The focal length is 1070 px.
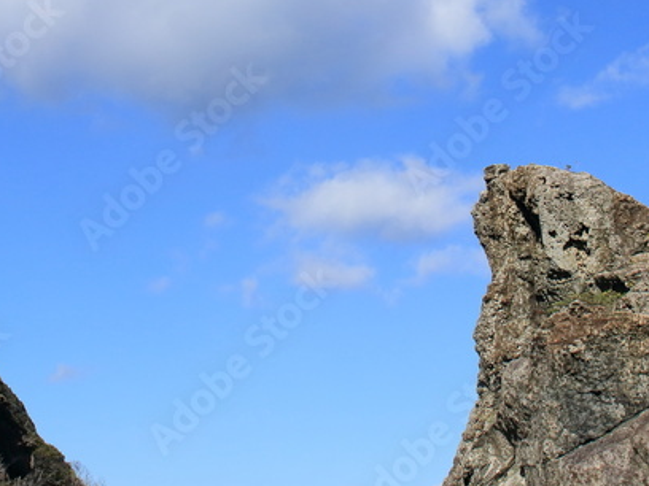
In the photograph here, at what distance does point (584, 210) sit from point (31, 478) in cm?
2688

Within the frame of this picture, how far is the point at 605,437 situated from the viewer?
43920 mm

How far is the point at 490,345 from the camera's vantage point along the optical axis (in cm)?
5248

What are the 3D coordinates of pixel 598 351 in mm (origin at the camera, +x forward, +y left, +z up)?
(45275, -11428, -4475)

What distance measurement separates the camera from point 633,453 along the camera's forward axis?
41681 millimetres

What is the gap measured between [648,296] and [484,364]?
9.73 meters

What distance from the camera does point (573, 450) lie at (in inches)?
1765

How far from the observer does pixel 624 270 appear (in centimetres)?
4713

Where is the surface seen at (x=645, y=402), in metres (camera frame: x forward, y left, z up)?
(43.40, -12.74, -6.29)

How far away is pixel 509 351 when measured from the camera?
50830 millimetres

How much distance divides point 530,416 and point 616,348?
5.17m

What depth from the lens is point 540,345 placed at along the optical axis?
157ft

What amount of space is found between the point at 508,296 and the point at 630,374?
923 centimetres

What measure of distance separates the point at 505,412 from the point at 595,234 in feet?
29.7

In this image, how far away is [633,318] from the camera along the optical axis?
148 feet

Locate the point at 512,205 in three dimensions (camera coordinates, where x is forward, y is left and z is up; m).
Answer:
(52.98, -9.30, 1.89)

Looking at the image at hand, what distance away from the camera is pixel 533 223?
52.1 metres
